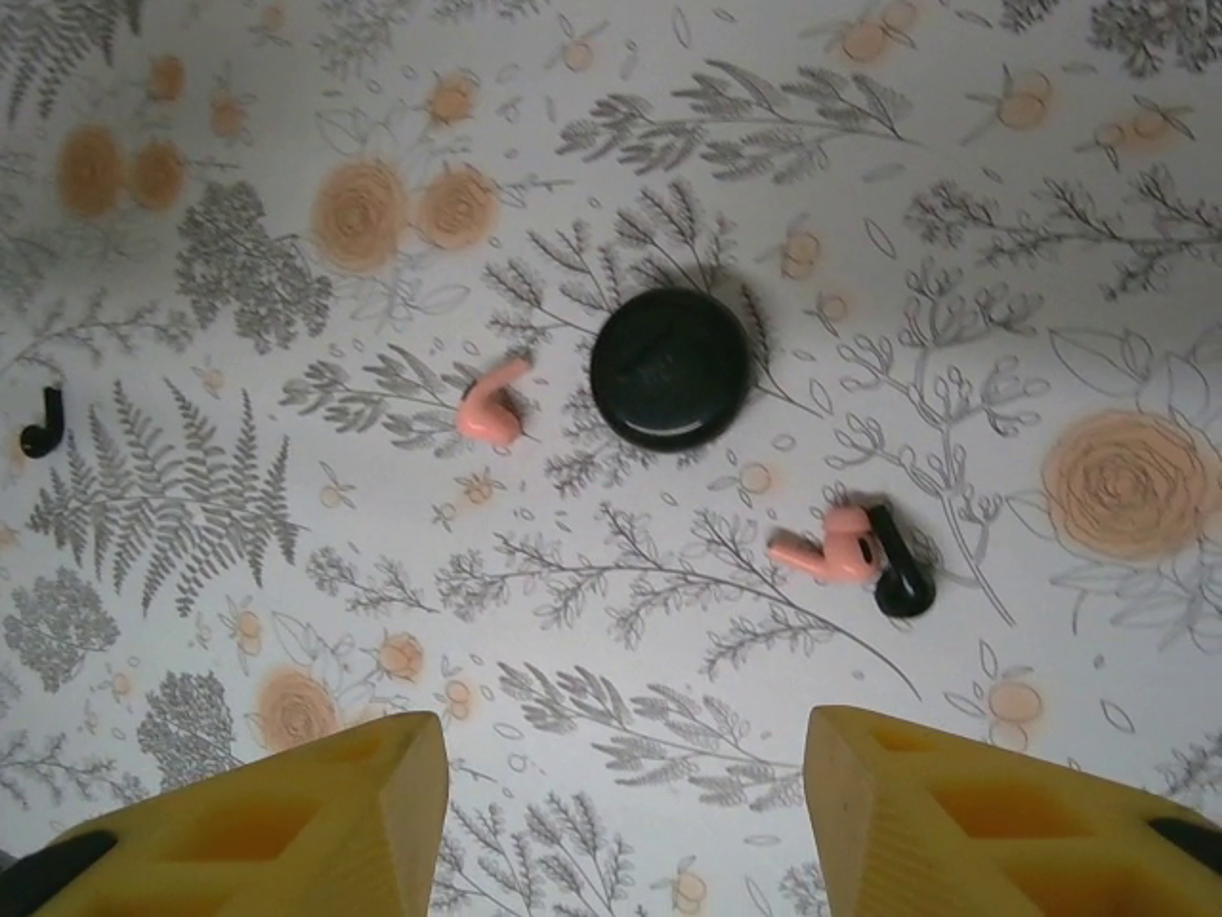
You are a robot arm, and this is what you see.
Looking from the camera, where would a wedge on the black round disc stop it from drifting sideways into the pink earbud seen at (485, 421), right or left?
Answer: left
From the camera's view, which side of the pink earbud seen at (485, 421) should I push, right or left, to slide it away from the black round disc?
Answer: right
